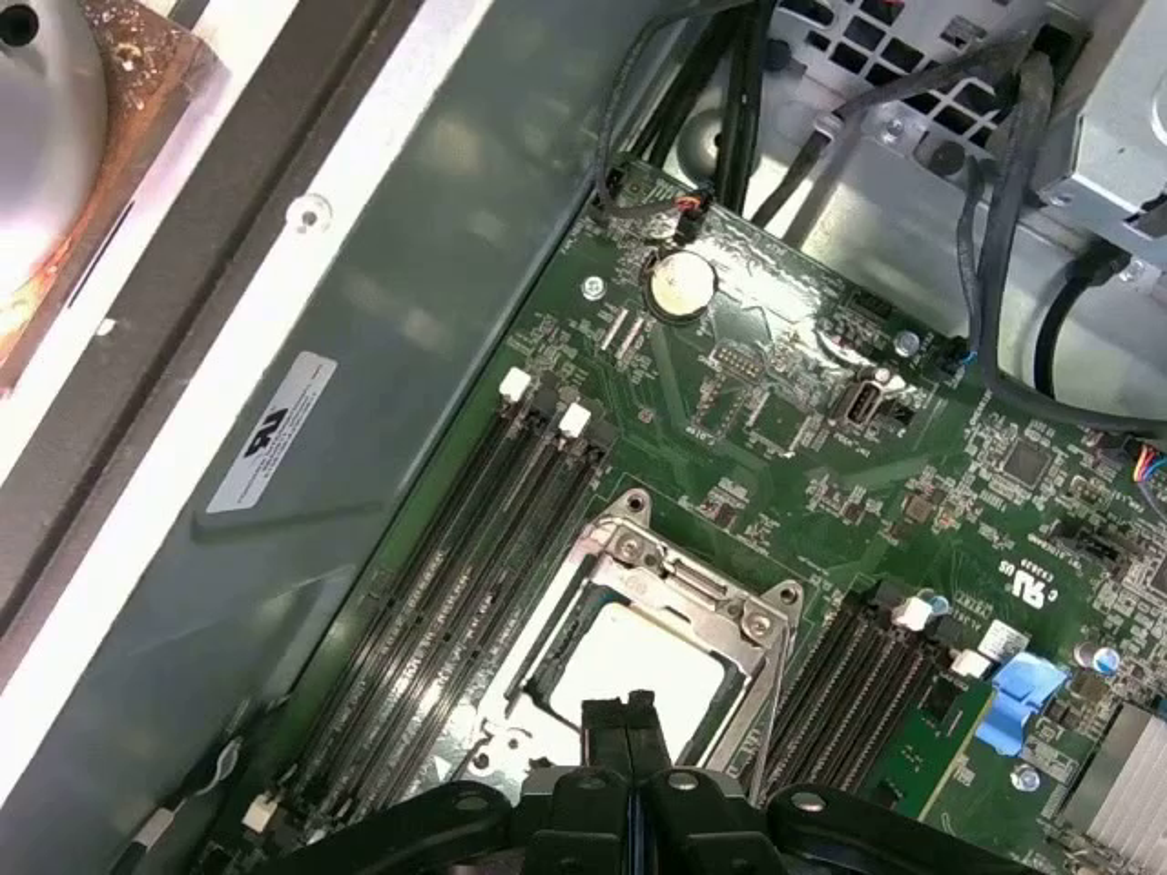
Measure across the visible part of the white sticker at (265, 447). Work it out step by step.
Actual size ≈ 3.0 cm
Endpoints: (226, 514), (321, 356)
Size in the image = √((321 − 226)² + (514 − 356)²) = 184 px
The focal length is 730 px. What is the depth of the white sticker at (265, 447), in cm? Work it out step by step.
Distance = focal length × actual size ÷ size in the image = 730 × 3.0 ÷ 184 = 11.9 cm
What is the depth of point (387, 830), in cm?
9.4
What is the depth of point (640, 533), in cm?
22.3
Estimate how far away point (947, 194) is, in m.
0.244
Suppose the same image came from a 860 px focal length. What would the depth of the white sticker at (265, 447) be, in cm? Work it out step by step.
Distance = focal length × actual size ÷ size in the image = 860 × 3.0 ÷ 184 = 14.0 cm
